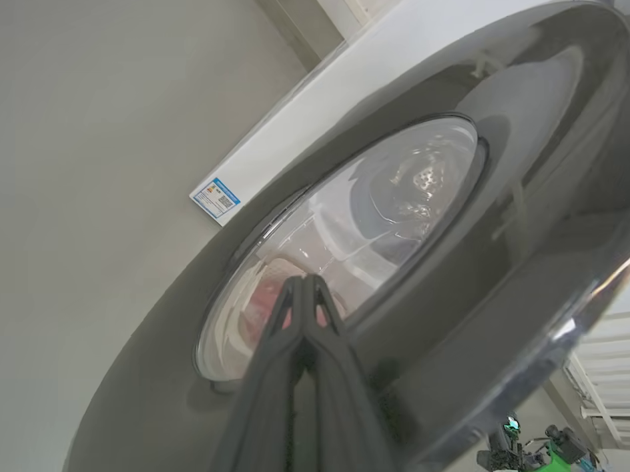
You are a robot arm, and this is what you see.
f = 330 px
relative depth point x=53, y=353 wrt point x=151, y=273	-0.12 m
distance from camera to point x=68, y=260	0.49 m
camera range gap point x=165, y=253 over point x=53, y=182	0.10 m
